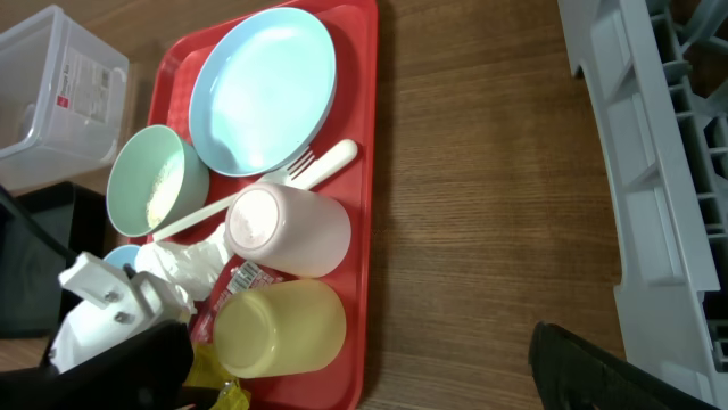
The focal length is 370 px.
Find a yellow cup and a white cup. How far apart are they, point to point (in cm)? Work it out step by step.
Yellow cup: at (279, 334), depth ≈ 23.6 cm
White cup: at (287, 223), depth ≈ 24.9 cm
Difference across the image ≈ 7.0 cm
Depth difference = 24.9 − 23.6 = 1.3 cm
Distance = √(difference across the image² + depth difference²) = √(7.0² + 1.3²) = 7.1 cm
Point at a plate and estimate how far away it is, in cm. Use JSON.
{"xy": [266, 80], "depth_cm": 39.8}
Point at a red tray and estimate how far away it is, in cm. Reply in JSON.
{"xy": [324, 388], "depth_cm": 30.0}
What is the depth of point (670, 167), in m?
0.155
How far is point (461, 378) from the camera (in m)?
0.262
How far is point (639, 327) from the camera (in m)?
0.200
